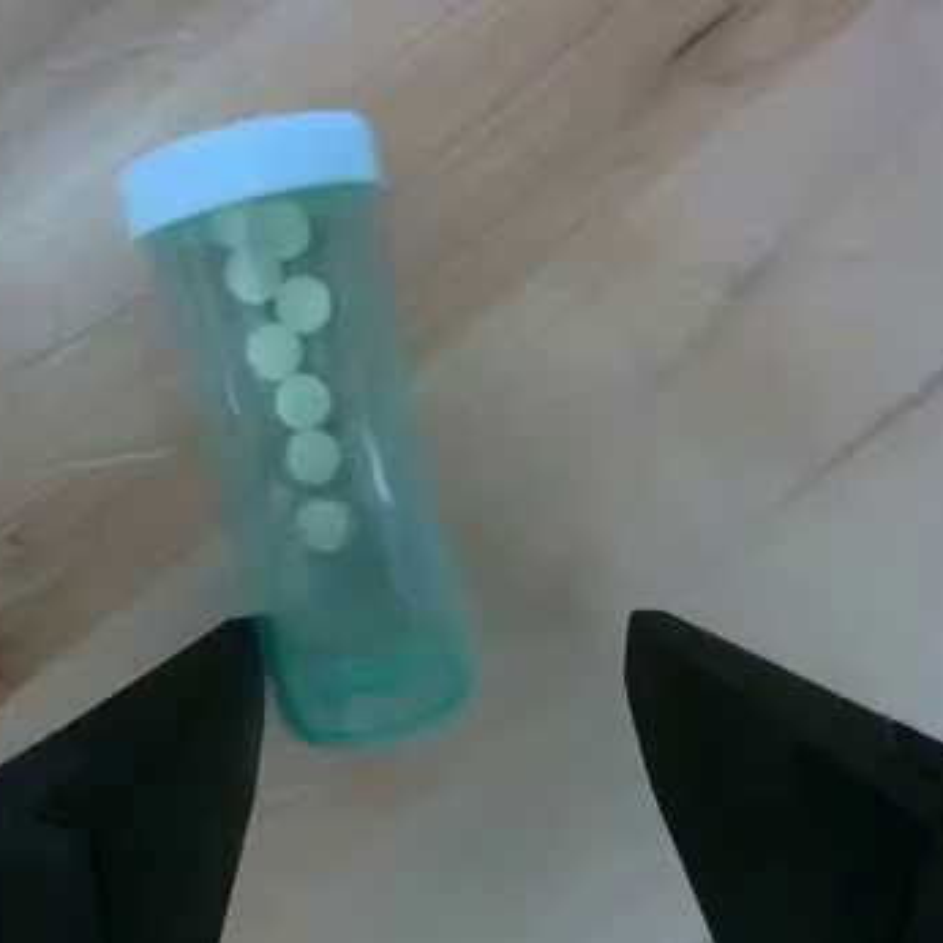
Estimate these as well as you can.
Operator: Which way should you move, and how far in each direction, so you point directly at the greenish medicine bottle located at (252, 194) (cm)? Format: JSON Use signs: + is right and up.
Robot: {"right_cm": -2.2, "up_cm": 5.4}
